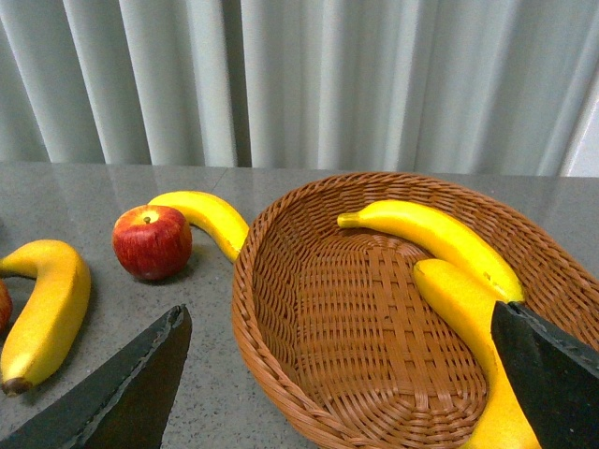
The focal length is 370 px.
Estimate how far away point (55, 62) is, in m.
0.57
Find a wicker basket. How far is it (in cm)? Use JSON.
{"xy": [342, 343], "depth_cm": 28.7}
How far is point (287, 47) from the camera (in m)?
0.58
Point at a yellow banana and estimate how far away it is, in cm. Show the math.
Position in the image: (433, 229)
Edges: (365, 207), (514, 272)
Size in pixels = √((514 − 365)² + (272 − 207)²) = 163 px
Actual size ≈ 15.9 cm
Distance = focal length × actual size / size in pixels = 370 × 15.9 / 163 = 36.1 cm
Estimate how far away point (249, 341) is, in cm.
21.3
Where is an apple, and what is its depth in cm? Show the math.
Position in the image: (151, 234)
Edges: (152, 205), (152, 280)
Size in pixels = 280 − 205 = 75 px
Actual size ≈ 7.5 cm
Distance = focal length × actual size / size in pixels = 370 × 7.5 / 75 = 37.0 cm
